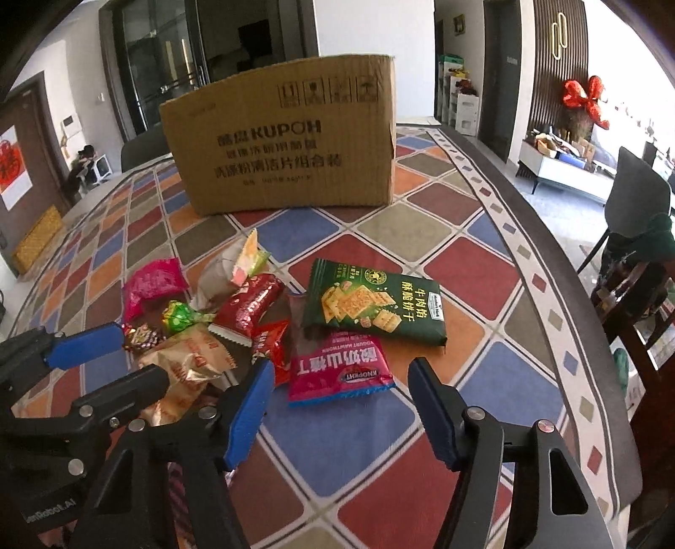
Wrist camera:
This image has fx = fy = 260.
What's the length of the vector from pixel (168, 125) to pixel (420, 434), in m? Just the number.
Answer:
0.328
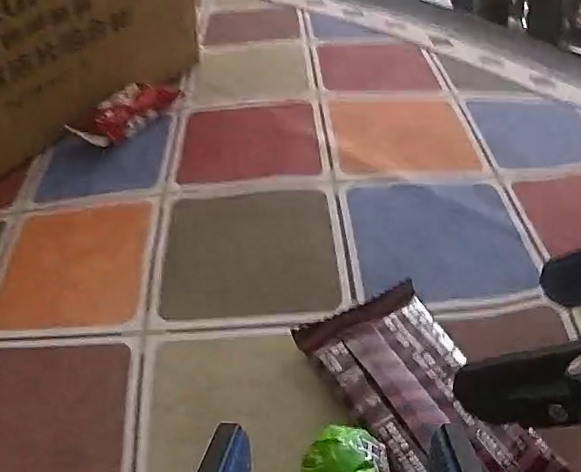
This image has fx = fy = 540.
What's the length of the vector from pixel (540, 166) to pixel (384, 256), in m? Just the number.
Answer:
0.100
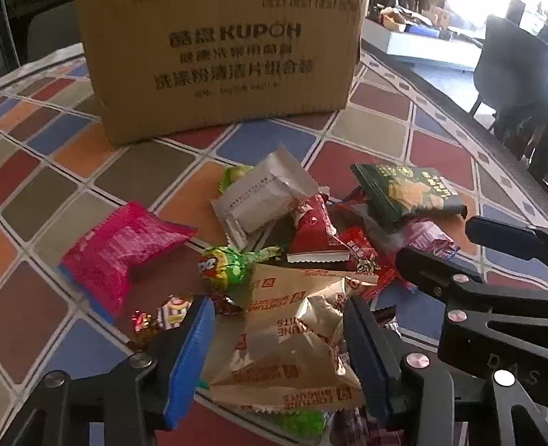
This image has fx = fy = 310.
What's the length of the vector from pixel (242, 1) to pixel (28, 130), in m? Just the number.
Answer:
0.298
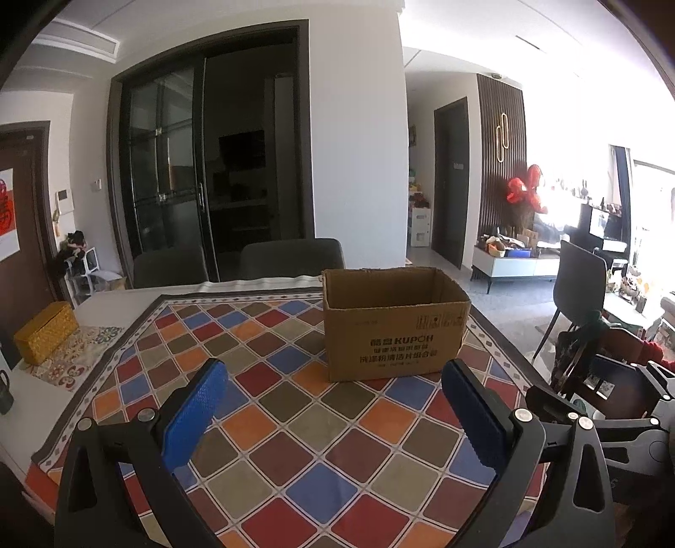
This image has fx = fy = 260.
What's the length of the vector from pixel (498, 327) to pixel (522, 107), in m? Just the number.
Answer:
2.429
